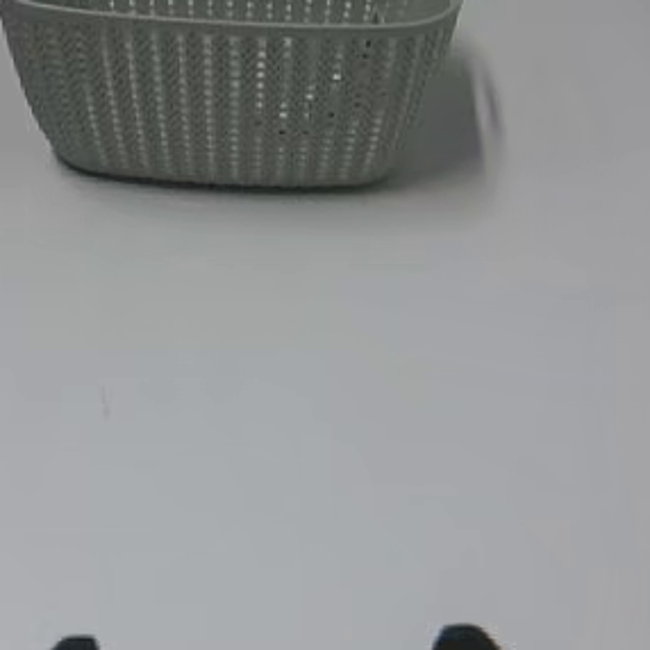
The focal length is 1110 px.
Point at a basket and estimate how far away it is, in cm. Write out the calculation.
Pixel: (230, 87)
Endpoints: (23, 87), (423, 87)
Size in the image = 423 - 23 = 400 px
Actual size ≈ 17.1 cm
Depth = focal length · actual size / size in the image = 1110 · 17.1 / 400 = 47.5 cm
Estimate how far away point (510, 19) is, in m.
0.616
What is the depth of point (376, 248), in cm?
49.8
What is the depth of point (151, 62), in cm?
45.5
